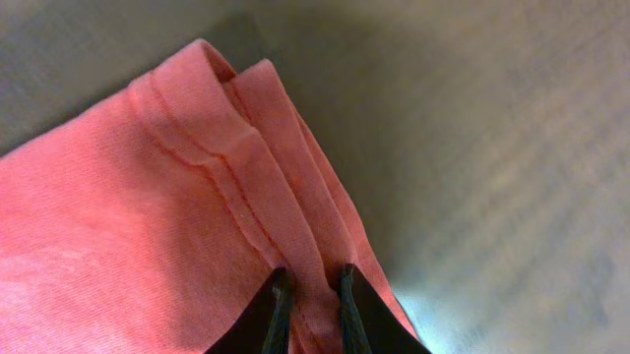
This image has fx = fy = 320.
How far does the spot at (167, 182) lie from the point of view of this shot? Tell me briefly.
Relative to the camera, the spot at (167, 182) sits at a depth of 9.2 cm.
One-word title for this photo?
Fabric
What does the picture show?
A close-up shows a folded, stitched pinkish-red fabric on a blurry brownish-grey surface, with dark gripper tips at the bottom edge.
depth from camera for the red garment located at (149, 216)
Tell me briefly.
Looking through the camera, the red garment located at (149, 216) is about 9.2 cm away.
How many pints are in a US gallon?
There are eight pints in a US gallon.
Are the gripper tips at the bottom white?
No, they're dark.
